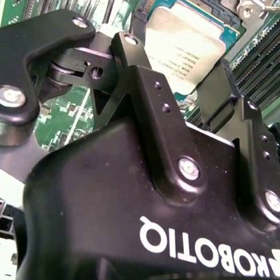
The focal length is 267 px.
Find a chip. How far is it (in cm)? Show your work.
Location: (192, 35)
Opposite edges: (146, 24), (212, 68)
Apparent span = sqrt((212 - 146)^2 + (68 - 24)^2) = 79 px
Actual span ≈ 4.0 cm
Distance = focal length * actual span / apparent span = 267 * 4.0 / 79 = 13.5 cm
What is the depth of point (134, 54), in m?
0.094
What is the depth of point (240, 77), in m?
0.165
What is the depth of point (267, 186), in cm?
7.2
